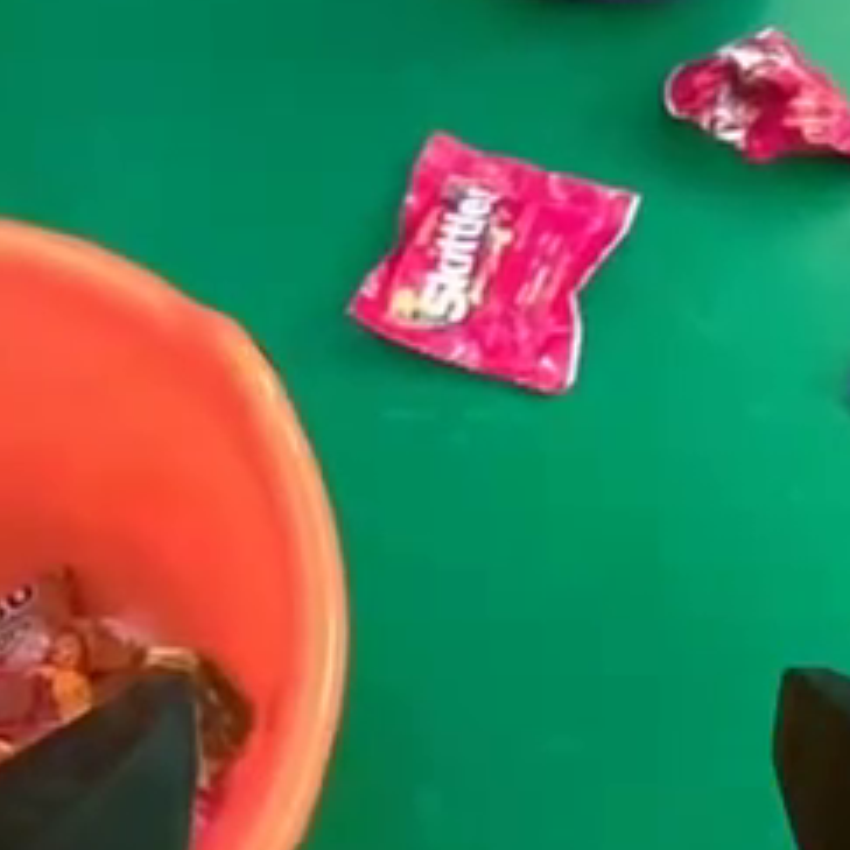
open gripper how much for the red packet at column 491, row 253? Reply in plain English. Approximately 6.3 centimetres.
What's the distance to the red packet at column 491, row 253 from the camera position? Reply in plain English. The camera is 36.7 centimetres from the red packet at column 491, row 253.
